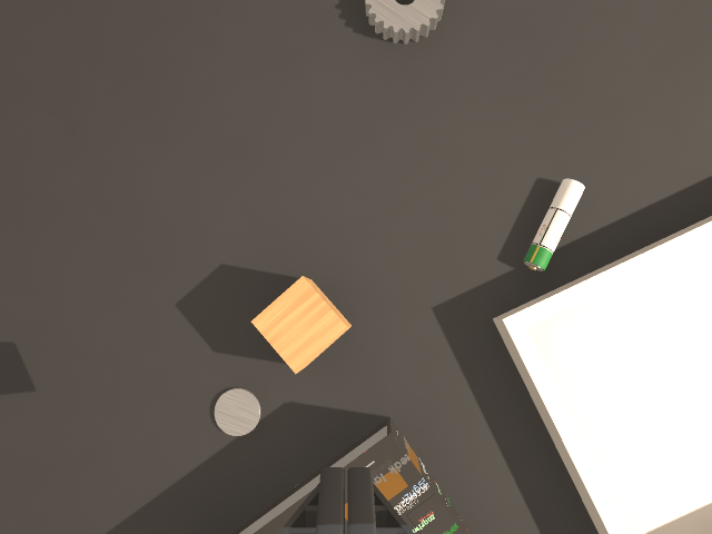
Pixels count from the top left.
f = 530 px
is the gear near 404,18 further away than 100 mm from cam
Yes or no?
yes
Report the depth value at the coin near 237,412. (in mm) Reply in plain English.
The depth is 250 mm.
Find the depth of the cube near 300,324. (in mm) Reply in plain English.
225 mm.
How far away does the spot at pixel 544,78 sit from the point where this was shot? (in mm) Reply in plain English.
Maybe 259 mm.
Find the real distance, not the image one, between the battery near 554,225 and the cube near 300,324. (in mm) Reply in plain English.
That's roughly 124 mm.
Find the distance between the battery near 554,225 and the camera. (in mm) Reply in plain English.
Somewhere near 242 mm.
